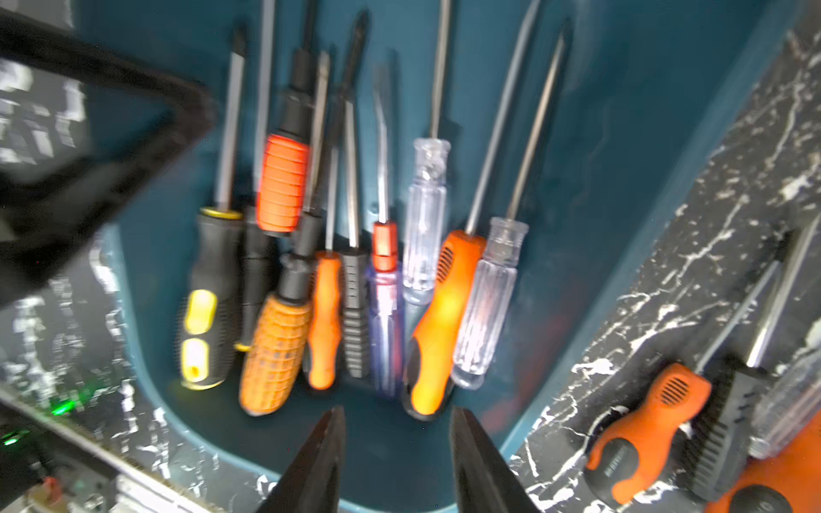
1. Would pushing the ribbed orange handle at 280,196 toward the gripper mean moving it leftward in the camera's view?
no
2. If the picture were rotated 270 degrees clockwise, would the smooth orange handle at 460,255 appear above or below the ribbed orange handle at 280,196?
above
